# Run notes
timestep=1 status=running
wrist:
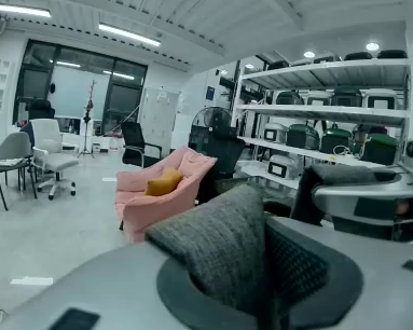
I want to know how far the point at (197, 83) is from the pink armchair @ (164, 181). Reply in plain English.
The distance is about 485 centimetres.
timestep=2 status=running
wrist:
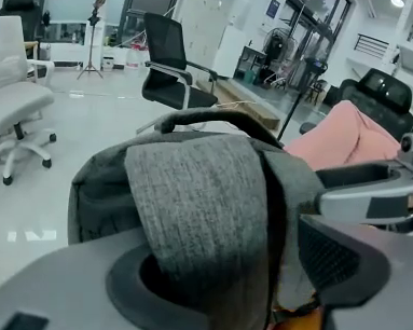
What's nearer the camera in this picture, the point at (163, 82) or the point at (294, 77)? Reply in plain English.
That's the point at (163, 82).
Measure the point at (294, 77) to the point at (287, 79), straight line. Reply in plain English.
Somewhere around 25 centimetres.
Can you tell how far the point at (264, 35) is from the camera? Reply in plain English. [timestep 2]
The point at (264, 35) sits about 311 centimetres away.
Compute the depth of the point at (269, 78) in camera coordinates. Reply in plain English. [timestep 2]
I'd estimate 377 centimetres.
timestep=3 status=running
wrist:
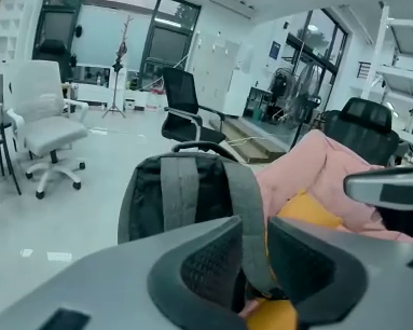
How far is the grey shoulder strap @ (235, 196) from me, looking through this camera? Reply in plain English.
It's about 33 centimetres away.
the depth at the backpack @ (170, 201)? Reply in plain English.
That's 32 centimetres.
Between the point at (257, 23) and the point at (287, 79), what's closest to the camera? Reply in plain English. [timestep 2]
The point at (257, 23) is nearer the lens.
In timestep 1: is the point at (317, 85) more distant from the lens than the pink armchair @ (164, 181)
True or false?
true
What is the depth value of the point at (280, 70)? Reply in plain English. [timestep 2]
Maybe 363 centimetres.
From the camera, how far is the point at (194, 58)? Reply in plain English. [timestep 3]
The camera is 289 centimetres from the point at (194, 58).
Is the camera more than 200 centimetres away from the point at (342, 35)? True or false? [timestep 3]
true
